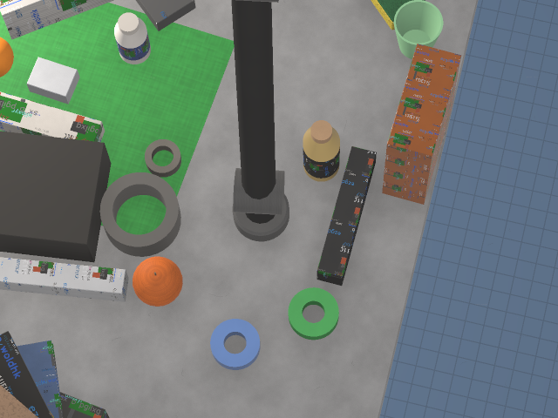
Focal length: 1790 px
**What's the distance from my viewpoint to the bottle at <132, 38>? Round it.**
Approximately 2.6 metres

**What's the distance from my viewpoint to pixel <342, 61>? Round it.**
Approximately 2.7 metres

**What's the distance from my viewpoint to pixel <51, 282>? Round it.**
Approximately 2.5 metres

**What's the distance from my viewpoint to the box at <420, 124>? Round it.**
Approximately 2.4 metres

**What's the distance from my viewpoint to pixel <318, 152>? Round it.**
Approximately 2.5 metres

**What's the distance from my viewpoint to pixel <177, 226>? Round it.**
Approximately 2.6 metres

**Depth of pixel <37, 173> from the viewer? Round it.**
Approximately 2.5 metres

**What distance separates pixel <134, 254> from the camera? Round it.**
Approximately 2.6 metres

